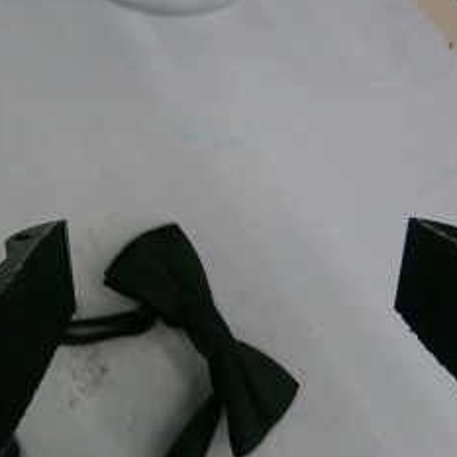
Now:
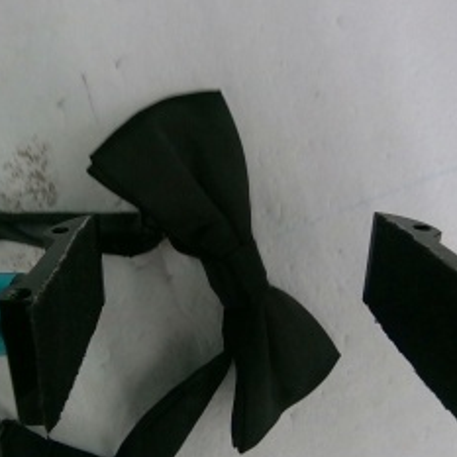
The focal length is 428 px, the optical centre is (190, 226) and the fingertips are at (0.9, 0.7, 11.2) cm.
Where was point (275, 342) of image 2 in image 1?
[250, 380]
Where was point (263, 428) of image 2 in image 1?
[253, 443]
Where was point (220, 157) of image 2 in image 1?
[185, 262]
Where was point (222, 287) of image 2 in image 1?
[203, 346]
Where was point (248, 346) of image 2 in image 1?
[228, 383]
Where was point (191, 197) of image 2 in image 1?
[171, 289]
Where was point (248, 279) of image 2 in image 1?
[218, 337]
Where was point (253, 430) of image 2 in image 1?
[246, 445]
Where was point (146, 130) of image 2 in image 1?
[135, 251]
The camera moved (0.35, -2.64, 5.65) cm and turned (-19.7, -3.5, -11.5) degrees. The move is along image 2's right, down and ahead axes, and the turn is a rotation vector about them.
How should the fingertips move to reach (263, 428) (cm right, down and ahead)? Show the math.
In image 1: (253, 443)
Lens distortion: small
Without the rotation = (253, 443) rotated by (19.7, 3.5, 11.5) degrees = (245, 291)
Shift in y = 291 − 428 = -137 px
Pixels from centre = 291 − 226 = 65 px
Depth = (focal length × move down − pixels from centre × move ahead) ÷ shift = (428 × (-2.64) − 65 × 5.65) ÷ (-137) = (-1129.92 − 367.25) ÷ (-137) = -1497.17 ÷ (-137) = 10.9 cm
Right of the camera = (x − centre x) × depth ÷ focal length = (263 − 190) × 10.9 ÷ 428 = 1.9 cm
Down from the camera = (y − centre y) × depth ÷ focal length = (428 − 226) × 10.9 ÷ 428 = 5.1 cm
Offset = (right, down, depth) − fingertips = (1.9, 5.1, 10.9) − (0.9, 0.7, 11.2) = (1.0, 4.4, -0.3) cm
Is that point where the fingertips would close? no
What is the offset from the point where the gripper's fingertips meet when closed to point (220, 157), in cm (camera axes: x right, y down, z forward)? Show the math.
In image 1: (185, 262)
Lens distortion: small
Without the rotation = (185, 262) rotated by (19.7, 3.5, 11.5) degrees = (219, 114)
Shift in y = 114 − 157 = -43 px
Pixels from centre = 114 − 226 = -112 px
Depth = (focal length × move down − pixels from centre × move ahead) ÷ shift = (428 × (-2.64) − (-112) × 5.65) ÷ (-43) = (-1129.92 − (-632.8)) ÷ (-43) = -497.12 ÷ (-43) = 11.6 cm
Right of the camera = (x − centre x) × depth ÷ focal length = (220 − 190) × 11.6 ÷ 428 = 0.8 cm
Down from the camera = (y − centre y) × depth ÷ focal length = (157 − 226) × 11.6 ÷ 428 = -1.9 cm
Offset = (right, down, depth) − fingertips = (0.8, -1.9, 11.6) − (0.9, 0.7, 11.2) = (-0.1, -2.6, 0.4) cm
Is that point where the fingertips would close? no
